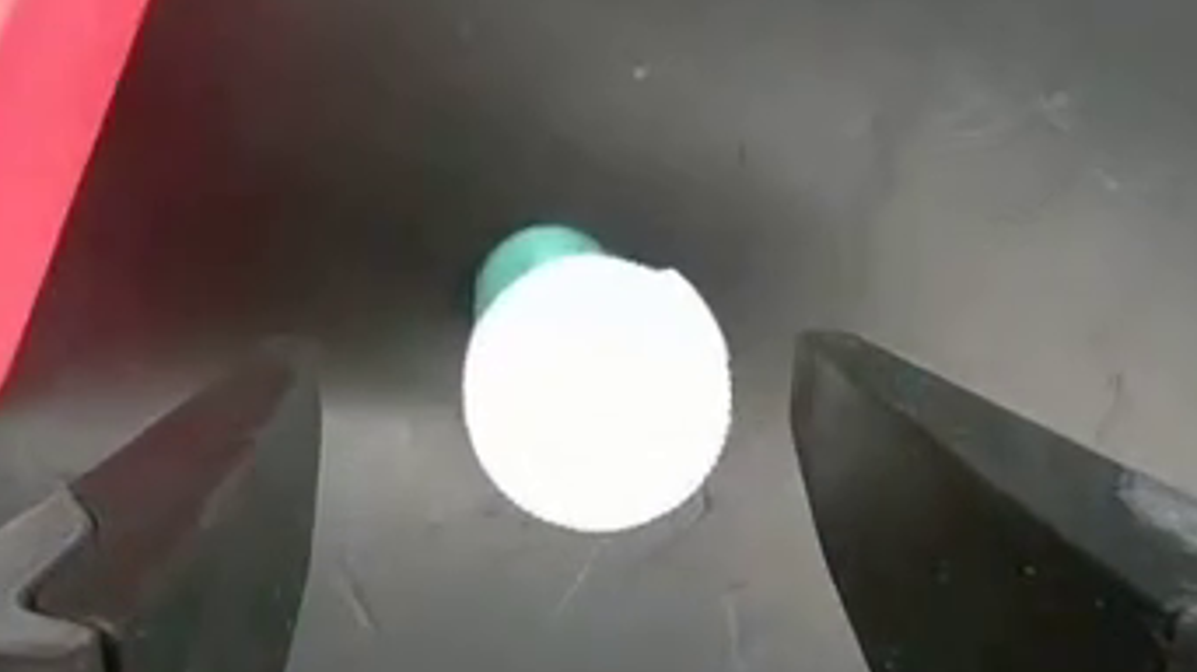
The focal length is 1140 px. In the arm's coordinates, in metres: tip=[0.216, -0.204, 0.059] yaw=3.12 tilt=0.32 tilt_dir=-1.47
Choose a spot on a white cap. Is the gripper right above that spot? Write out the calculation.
White cap: pixel (593, 390)
Spot straight below the gripper: (581, 379)
Gap right in the picture ≈ 0.002 m
Gap up in the picture ≈ -0.001 m
Picture right, in the arm's axes = (cos(yaw), sin(yaw)) = (cos(3.12), sin(3.12)) = (-1.000, 0.022)
Picture up, in the arm's axes = (-sin(yaw), cos(yaw)) = (-0.022, -1.000)
Move = gap right * picture right + gap up * picture up = 0.002 * (-1.000, 0.022) + (-0.001) * (-0.022, -1.000) = (-0.002, 0.001) m
New position = tip + move = (0.216, -0.204) + (-0.002, 0.001) = (0.214, -0.203) m
Length of the move = sqrt((-0.002)^2 + 0.001^2) = 0.002 m
Lined up (within 0.02 m)? 0.002 < 0.02, so yes
